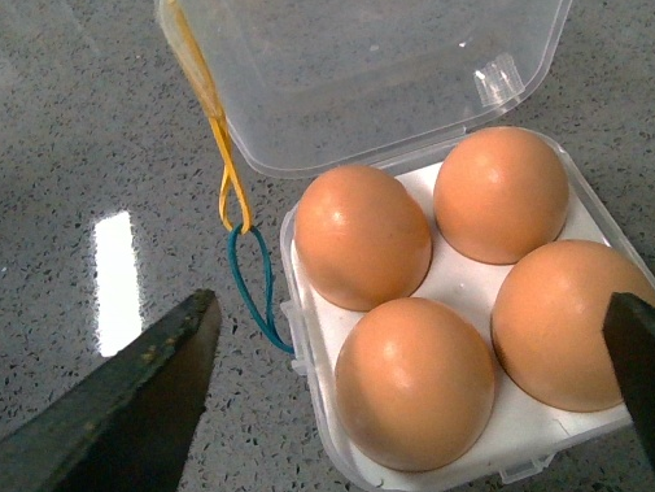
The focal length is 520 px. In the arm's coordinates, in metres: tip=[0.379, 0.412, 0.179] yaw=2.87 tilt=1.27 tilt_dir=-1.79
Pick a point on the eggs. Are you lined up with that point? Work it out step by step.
Eggs: pixel (409, 308)
Spot straight below the gripper: (410, 353)
Offset right in the image ≈ 0.001 m
Offset up in the image ≈ 0.012 m
Image right, in the arm's axes = (cos(yaw), sin(yaw)) = (cos(2.87), sin(2.87)) = (-0.963, 0.268)
Image up, in the arm's axes = (-sin(yaw), cos(yaw)) = (-0.268, -0.963)
Move = offset right × image right + offset up × image up = 0.001 × (-0.963, 0.268) + 0.012 × (-0.268, -0.963) = (-0.004, -0.011) m
Goal = tip + move = (0.379, 0.412) + (-0.004, -0.011) = (0.375, 0.401) m
Length of the move = √((-0.004)² + (-0.011)²) = 0.012 m
Lined up (within 0.02 m)? 0.012 < 0.02, so yes
